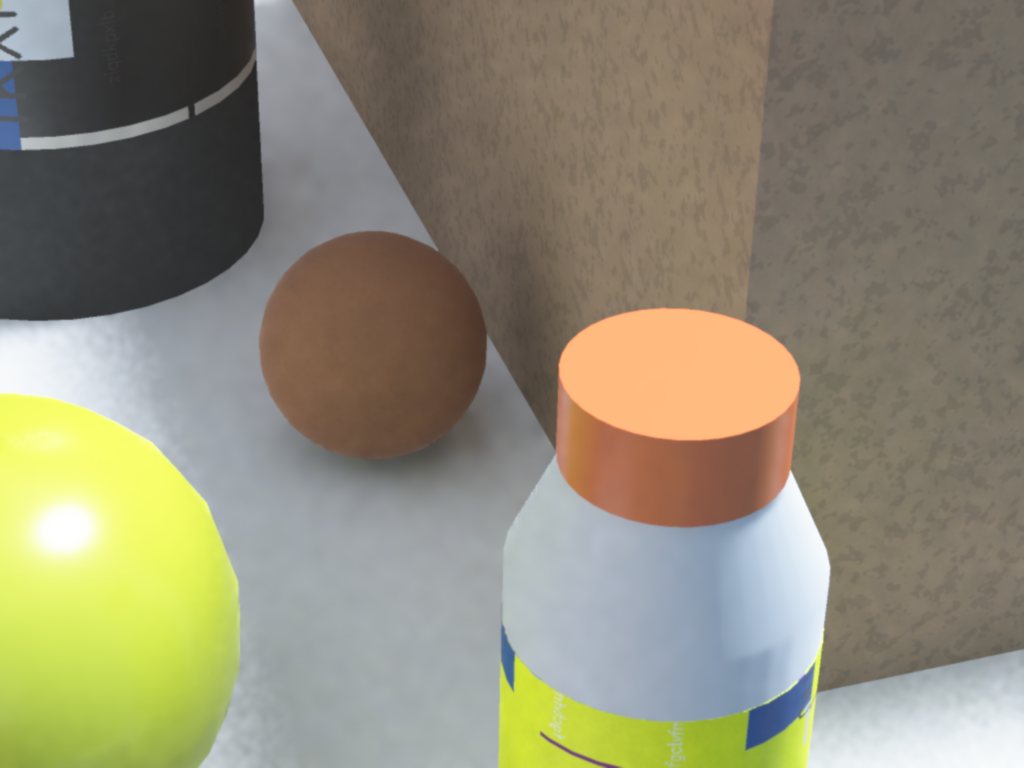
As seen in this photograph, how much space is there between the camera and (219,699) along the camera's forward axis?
1.055 ft

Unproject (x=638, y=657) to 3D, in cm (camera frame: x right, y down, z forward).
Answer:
(1.6, 3.4, 27.7)

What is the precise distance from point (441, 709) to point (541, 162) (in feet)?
0.342

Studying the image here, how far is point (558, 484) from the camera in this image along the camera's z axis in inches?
11.18

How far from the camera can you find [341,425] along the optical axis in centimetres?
40.5

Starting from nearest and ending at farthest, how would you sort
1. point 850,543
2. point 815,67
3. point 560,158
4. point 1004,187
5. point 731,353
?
point 731,353, point 815,67, point 1004,187, point 850,543, point 560,158

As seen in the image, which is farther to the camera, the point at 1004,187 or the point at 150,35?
the point at 150,35

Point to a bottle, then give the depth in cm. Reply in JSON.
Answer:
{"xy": [665, 559], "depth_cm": 27.5}

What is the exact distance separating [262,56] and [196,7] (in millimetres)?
128

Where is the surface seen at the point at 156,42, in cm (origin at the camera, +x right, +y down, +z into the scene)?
(-7.0, -6.8, 44.2)

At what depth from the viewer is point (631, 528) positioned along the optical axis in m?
0.275

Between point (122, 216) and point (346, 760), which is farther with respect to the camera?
point (122, 216)

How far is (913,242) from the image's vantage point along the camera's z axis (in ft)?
1.074

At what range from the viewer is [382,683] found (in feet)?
1.222

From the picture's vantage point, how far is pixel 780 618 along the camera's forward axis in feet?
0.921

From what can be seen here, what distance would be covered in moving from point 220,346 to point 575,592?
19.4 centimetres

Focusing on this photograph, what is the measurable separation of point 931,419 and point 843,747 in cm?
5.6

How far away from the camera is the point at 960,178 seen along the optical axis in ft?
1.062
